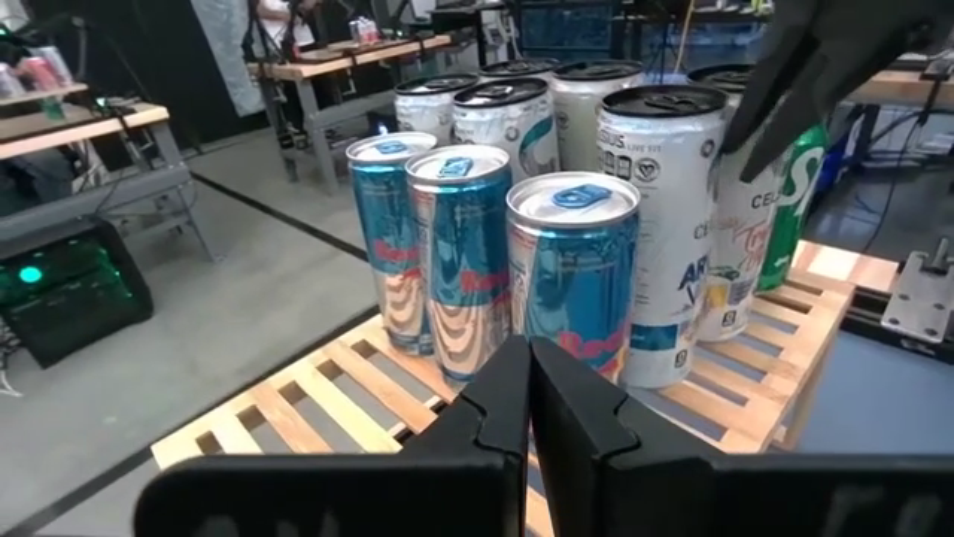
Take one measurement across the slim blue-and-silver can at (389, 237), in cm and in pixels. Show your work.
True span: about 12.9 cm
Edge pixels: (388, 336), (391, 134)
Span in the image = sqrt((391 - 388)^2 + (336 - 134)^2) = 202 px
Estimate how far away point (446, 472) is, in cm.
3.5
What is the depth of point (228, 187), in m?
3.69
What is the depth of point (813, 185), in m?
0.29
